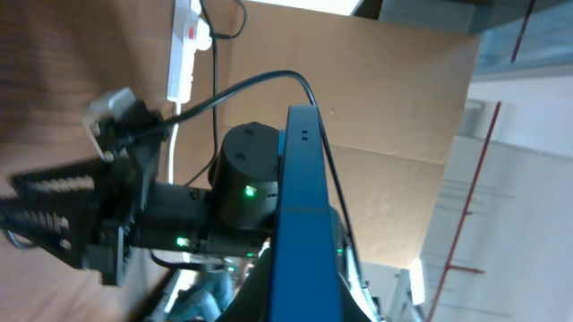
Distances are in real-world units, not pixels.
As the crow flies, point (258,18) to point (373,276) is 376 centimeters.
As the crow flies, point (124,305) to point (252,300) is 57 centimeters.
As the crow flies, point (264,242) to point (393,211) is 88 centimeters.
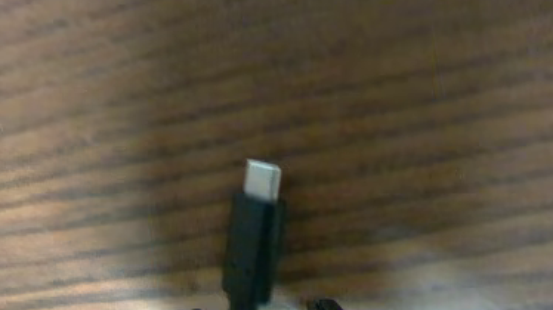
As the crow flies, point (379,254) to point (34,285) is 8 centimeters.
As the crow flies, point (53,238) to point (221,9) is 7 centimeters.
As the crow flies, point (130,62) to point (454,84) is 7 centimeters.
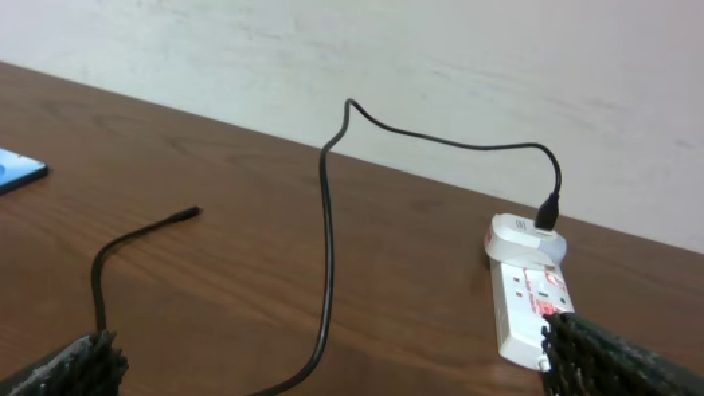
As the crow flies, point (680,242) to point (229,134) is 63 centimeters.
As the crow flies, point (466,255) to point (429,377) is 18 centimeters.
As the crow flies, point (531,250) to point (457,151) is 23 centimeters.
